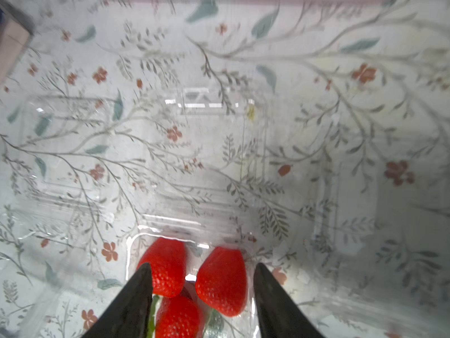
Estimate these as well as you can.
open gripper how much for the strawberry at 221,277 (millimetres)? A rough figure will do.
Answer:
35 mm or so.
